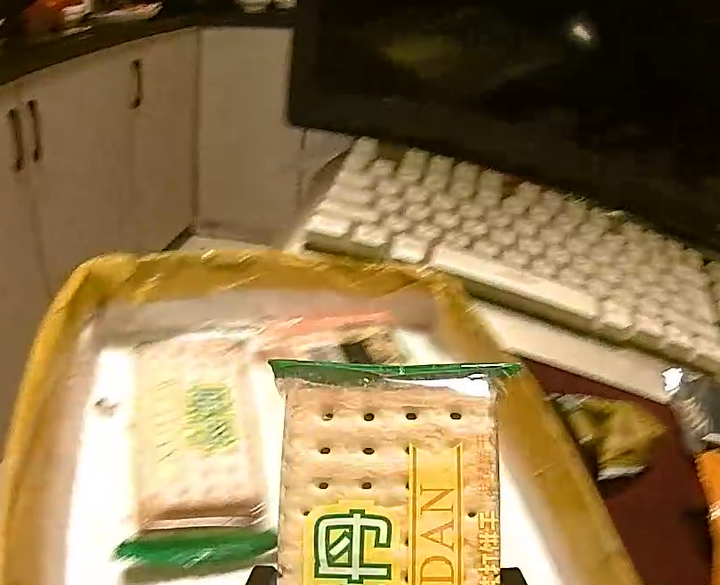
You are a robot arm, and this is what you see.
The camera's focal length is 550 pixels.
Point (181, 406) and point (667, 439): distance (inches)?
Answer:
9.9 inches
Estimate the distance between the camera and point (161, 10). Give it in inches.
Answer:
51.4 inches
What distance is there between point (9, 380) and point (295, 533) (inches)?
Answer:
45.0 inches
depth of point (209, 243)
Give it in inches.
Answer:
68.7 inches
Compute the depth of point (94, 440) in camera coordinates. Give it in inches.
Answer:
7.9 inches
